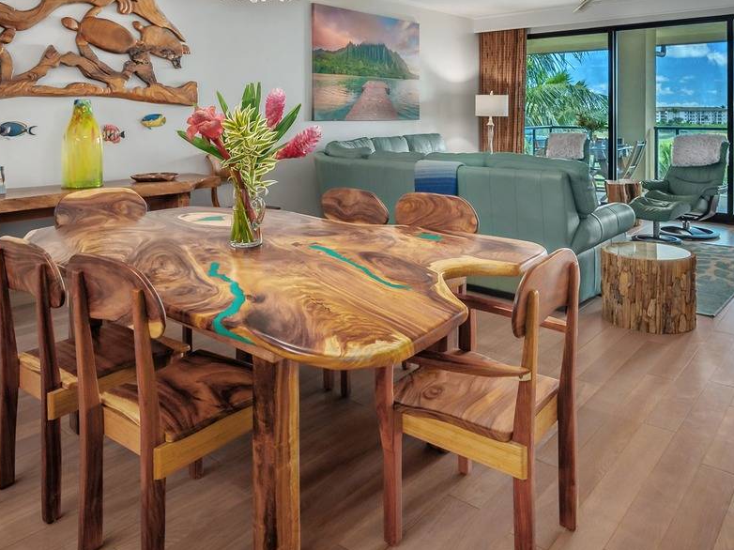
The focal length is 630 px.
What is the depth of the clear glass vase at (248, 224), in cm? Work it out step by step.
Endpoints: (243, 188), (239, 248)
Actual span ≈ 19.4 cm
Span in pixels = √((243 − 239)² + (248 − 188)²) = 60 px
Distance = focal length × actual span / span in pixels = 630 × 19.4 / 60 = 203.7 cm
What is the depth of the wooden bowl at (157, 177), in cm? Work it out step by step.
Endpoints: (130, 178), (177, 176)
Actual span ≈ 30.9 cm
Span in pixels = √((177 − 130)² + (178 − 176)²) = 47 px
Distance = focal length × actual span / span in pixels = 630 × 30.9 / 47 = 414.2 cm
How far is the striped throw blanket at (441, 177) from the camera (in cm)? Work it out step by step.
Endpoints: (413, 177), (457, 177)
Actual span ≈ 28.4 cm
Span in pixels = 457 − 413 = 44 px
Distance = focal length × actual span / span in pixels = 630 × 28.4 / 44 = 406.6 cm
